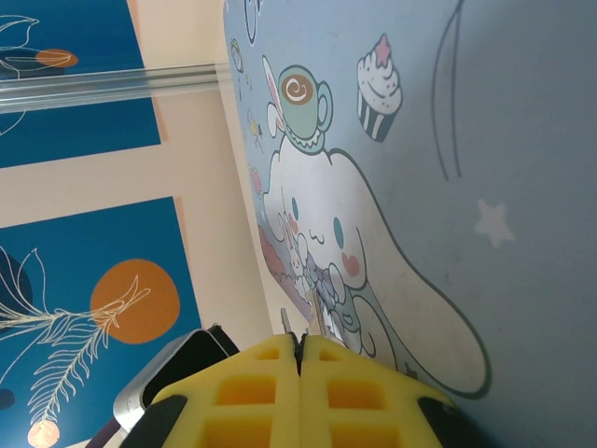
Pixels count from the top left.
In the real scene, pixel (177, 231) and pixel (176, 318) are separated by 17.3 centimeters, point to point.
Judging by eye, pixel (350, 406) is 7.3 centimeters from the camera.
The range from the camera to pixel (176, 318) is 72.0 centimeters.
Between pixel (129, 128) and pixel (163, 22), the one more in the foreground is pixel (163, 22).
Of pixel (319, 393) and pixel (177, 231), the one sitting further away is pixel (177, 231).
The photo places pixel (139, 73) at a depth of 70.7 centimeters.
The 3D distance between pixel (129, 128) and pixel (163, 22) comes to 22.3 centimeters.
